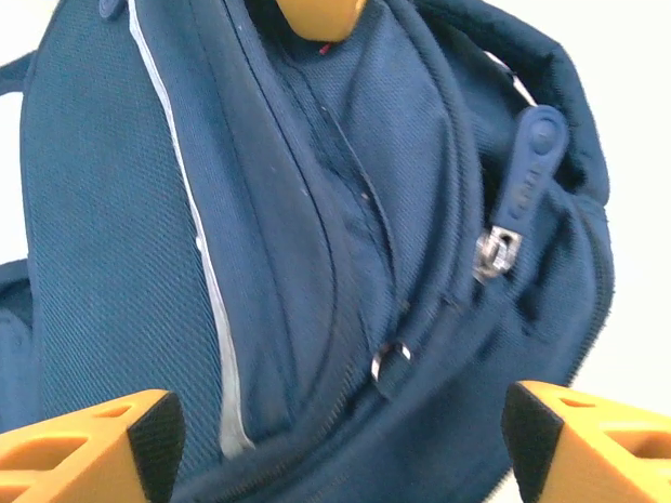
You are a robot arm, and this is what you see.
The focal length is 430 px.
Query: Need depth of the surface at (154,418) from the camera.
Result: 0.081 metres
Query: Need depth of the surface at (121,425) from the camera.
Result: 0.073 metres
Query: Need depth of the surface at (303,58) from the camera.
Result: 0.118 metres
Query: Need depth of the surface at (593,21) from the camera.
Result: 0.268 metres
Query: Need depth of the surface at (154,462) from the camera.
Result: 0.081 metres
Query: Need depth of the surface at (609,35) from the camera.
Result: 0.261 metres
